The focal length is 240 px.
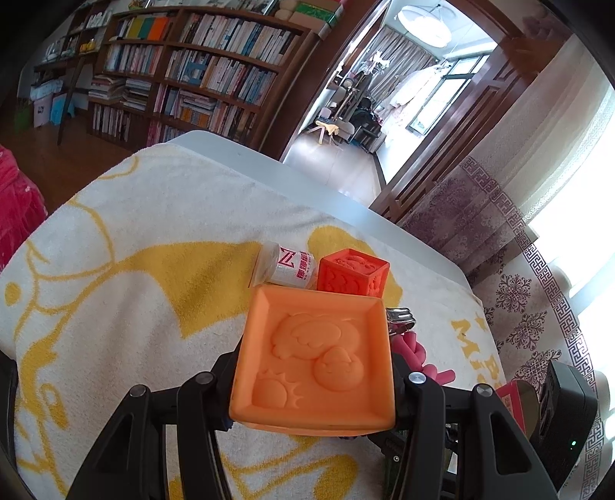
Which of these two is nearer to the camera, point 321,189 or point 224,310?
point 224,310

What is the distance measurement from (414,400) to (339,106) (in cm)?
400.0

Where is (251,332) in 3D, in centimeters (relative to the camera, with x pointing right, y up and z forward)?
(-2.2, -2.2, 8.2)

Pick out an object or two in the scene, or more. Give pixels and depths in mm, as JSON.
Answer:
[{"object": "flat orange embossed block", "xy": [315, 358], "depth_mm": 79}]

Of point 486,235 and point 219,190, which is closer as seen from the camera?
point 219,190

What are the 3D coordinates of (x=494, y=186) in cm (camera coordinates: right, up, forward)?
(48.3, 22.3, 45.7)

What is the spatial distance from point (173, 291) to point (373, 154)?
4.658 metres

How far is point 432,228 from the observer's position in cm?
62.2

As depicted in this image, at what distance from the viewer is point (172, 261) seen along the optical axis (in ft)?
0.613

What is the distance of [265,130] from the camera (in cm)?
117.9

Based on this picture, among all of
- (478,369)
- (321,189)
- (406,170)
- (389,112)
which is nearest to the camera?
(478,369)

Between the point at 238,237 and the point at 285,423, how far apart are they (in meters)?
0.215

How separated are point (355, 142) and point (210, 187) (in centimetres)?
440.7

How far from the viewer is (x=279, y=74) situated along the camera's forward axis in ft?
2.777

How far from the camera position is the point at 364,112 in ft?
11.238

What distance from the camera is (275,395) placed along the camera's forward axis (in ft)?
0.225

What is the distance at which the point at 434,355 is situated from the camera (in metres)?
0.282

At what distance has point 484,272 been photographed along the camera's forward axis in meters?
0.614
